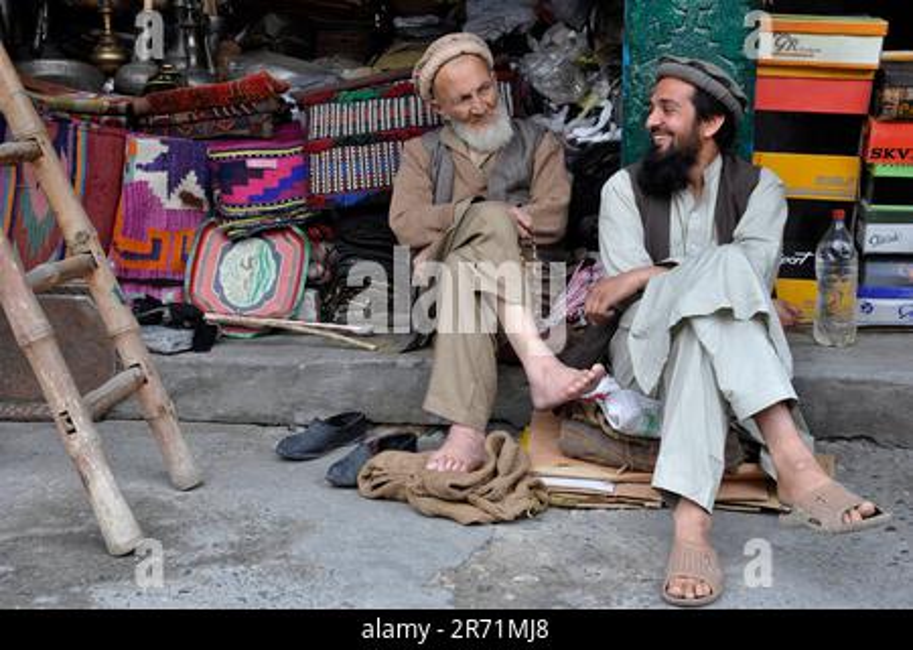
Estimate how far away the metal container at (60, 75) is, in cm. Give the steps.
Edge pixels: (20, 61), (104, 82)
Actual span across the view ≈ 37.6 cm
Span in pixels = sqrt((104 - 20)^2 + (82 - 61)^2) = 87 px
Focal length ≈ 1380 px
Distance from the camera = focal length * actual span / span in pixels = 1380 * 37.6 / 87 = 596.4 cm
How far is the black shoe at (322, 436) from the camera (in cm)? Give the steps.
Edge pixels: (278, 456), (366, 416)
Actual span across the view ≈ 32.0 cm
Span in pixels = sqrt((366 - 278)^2 + (456 - 416)^2) = 97 px
Distance from the camera = focal length * actual span / span in pixels = 1380 * 32.0 / 97 = 455.3 cm
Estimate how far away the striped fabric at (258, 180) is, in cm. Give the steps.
Edge pixels: (209, 180), (309, 180)
Actual span across the view ≈ 38.0 cm
Span in pixels = 309 - 209 = 100 px
Distance from the camera = focal length * actual span / span in pixels = 1380 * 38.0 / 100 = 524.4 cm
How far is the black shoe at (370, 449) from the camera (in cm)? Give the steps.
Edge pixels: (328, 483), (413, 432)
Actual span across the view ≈ 30.7 cm
Span in pixels = sqrt((413 - 328)^2 + (483 - 432)^2) = 99 px
Distance from the camera = focal length * actual span / span in pixels = 1380 * 30.7 / 99 = 427.9 cm
